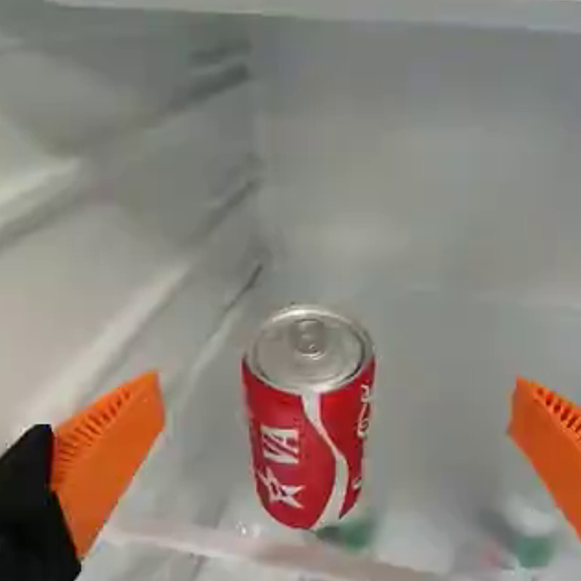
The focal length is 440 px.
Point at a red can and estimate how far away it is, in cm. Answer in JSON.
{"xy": [310, 356], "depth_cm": 18.4}
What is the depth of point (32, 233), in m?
0.165
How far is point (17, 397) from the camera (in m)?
0.169
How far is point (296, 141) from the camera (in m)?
0.377
